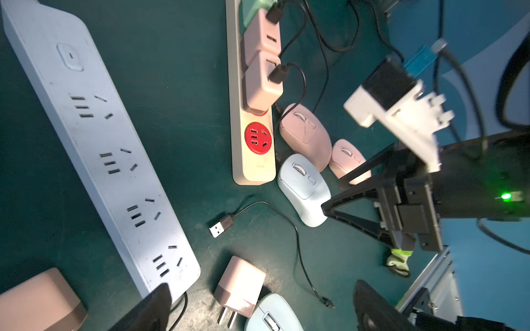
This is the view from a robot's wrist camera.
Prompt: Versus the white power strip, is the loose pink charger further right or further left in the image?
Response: Right

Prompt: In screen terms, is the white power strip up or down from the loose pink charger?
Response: Up

